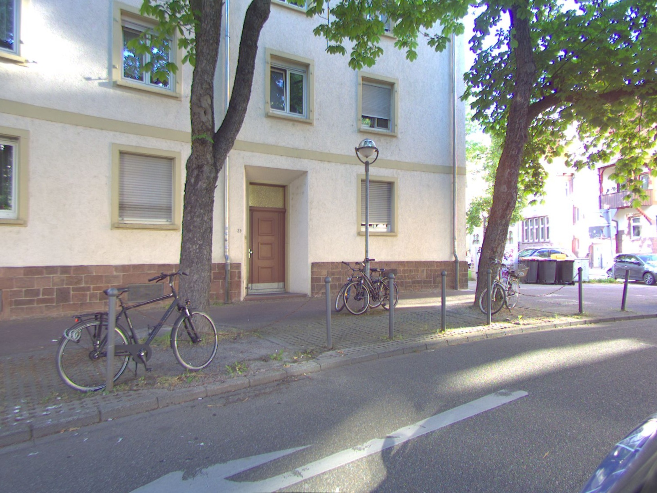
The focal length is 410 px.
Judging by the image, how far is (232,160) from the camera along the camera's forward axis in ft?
33.6

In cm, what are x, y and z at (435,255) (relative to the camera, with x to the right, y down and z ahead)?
(348, 29, 1355)

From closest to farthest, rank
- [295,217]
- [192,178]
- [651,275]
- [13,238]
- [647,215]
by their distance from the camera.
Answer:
[192,178], [13,238], [295,217], [651,275], [647,215]

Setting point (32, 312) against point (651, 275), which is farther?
point (651, 275)

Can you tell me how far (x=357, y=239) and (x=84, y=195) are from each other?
725cm

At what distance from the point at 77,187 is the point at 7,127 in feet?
5.07

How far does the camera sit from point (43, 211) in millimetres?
7713

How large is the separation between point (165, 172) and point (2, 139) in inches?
123

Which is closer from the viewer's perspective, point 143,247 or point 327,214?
point 143,247

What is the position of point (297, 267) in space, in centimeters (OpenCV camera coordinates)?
(-88, 59, 1162)

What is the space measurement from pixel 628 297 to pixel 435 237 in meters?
5.58

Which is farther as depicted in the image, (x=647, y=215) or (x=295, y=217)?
(x=647, y=215)

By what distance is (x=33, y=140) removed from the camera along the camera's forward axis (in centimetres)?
759

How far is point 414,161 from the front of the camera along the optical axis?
13.2m

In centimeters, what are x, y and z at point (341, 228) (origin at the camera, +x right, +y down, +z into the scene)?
(36, -50, 1199)

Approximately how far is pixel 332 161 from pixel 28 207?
24.6 ft

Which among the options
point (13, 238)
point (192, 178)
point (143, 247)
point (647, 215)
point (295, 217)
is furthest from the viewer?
point (647, 215)

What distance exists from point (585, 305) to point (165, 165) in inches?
410

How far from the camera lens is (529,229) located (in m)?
47.2

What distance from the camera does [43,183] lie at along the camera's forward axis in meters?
7.71

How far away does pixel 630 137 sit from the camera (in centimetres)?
1191

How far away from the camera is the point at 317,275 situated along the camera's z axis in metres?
11.5

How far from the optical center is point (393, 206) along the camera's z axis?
12.9 metres
